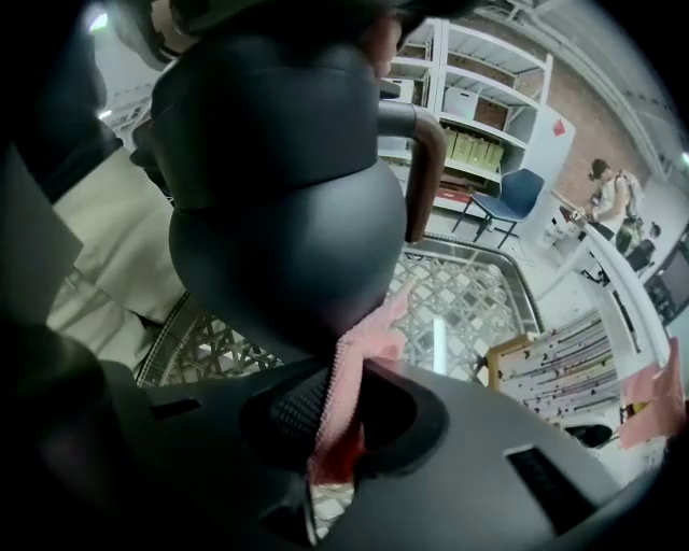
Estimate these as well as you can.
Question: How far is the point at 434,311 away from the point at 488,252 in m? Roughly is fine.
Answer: 0.21 meters

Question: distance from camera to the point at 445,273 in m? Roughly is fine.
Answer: 0.26 meters

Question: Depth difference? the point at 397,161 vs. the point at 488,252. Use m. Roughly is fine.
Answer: 1.57 meters

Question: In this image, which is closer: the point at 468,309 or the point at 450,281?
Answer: The point at 468,309

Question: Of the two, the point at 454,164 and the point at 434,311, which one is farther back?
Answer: The point at 454,164

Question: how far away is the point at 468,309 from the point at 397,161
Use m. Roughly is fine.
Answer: 2.32 meters

